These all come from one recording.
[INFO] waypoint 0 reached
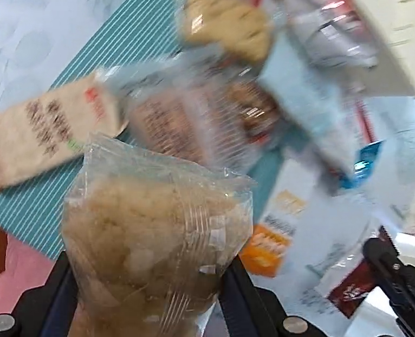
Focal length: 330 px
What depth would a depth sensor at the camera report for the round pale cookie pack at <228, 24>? 28.6 cm
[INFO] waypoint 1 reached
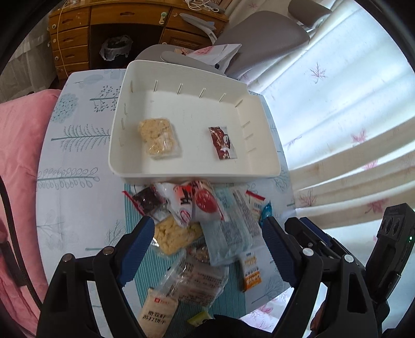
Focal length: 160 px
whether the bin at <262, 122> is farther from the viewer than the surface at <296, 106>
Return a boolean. false
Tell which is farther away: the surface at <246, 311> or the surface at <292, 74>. the surface at <292, 74>
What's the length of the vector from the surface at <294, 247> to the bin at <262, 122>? 33.5 cm
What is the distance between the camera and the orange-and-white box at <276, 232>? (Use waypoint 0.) 32.4 cm
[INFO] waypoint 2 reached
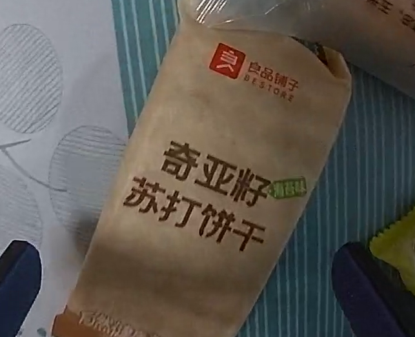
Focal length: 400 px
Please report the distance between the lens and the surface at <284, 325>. 15.1 cm
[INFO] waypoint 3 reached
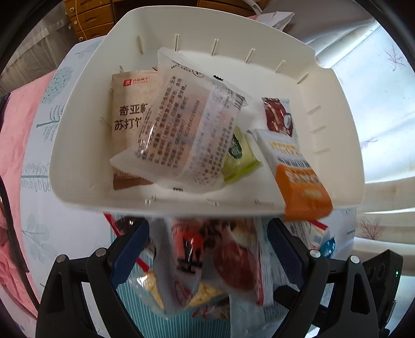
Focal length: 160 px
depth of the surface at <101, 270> 5.4 cm
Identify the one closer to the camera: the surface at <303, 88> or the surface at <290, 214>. the surface at <290, 214>
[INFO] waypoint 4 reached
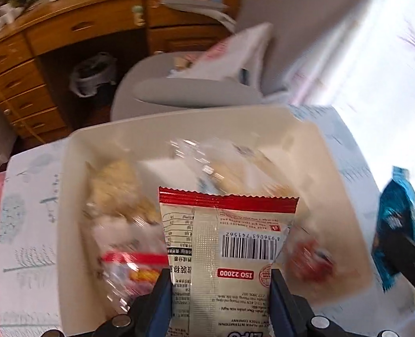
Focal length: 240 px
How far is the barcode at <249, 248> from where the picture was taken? 10.3 cm
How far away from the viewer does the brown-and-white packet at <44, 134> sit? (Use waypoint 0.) 23.9 cm
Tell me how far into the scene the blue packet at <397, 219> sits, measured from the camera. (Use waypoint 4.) 10.1 cm
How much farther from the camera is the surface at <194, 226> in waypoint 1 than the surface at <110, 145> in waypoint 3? 12.4 cm
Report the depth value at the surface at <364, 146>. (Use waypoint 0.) 38.0 cm
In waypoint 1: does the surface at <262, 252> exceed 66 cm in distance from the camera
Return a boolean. false
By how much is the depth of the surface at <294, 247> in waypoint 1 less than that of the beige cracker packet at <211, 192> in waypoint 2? 4.6 cm
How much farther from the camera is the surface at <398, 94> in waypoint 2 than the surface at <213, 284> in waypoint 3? 4.3 cm
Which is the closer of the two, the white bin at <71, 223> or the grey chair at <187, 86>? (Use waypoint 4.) the white bin
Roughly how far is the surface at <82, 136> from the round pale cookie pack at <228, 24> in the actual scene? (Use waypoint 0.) 16.5 cm
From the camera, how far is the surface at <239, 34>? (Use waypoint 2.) 11.2 cm
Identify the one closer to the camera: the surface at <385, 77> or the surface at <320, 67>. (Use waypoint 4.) the surface at <385, 77>
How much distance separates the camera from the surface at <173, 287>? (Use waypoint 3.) 8.8 cm
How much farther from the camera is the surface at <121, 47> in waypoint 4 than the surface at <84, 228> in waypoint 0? 115.2 cm
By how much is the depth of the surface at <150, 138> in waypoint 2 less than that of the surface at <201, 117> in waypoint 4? 17.0 cm
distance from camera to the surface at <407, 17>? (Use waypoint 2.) 8.8 cm
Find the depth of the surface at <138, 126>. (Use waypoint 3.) 14.1 cm
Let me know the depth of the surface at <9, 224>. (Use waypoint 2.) 12.9 cm
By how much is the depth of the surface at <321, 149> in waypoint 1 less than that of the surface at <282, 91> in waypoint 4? 18.0 cm
